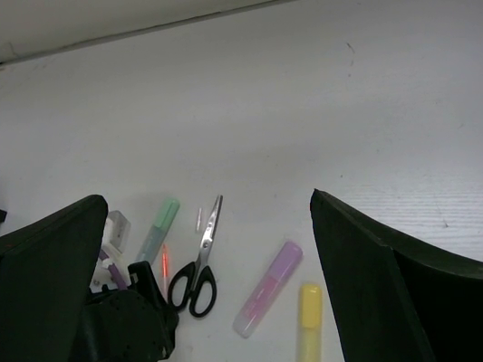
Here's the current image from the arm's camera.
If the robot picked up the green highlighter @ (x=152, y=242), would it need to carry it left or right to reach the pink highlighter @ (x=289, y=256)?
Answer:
Right
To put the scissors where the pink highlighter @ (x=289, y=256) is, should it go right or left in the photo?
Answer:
Right
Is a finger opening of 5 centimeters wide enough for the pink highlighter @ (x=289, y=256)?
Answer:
Yes
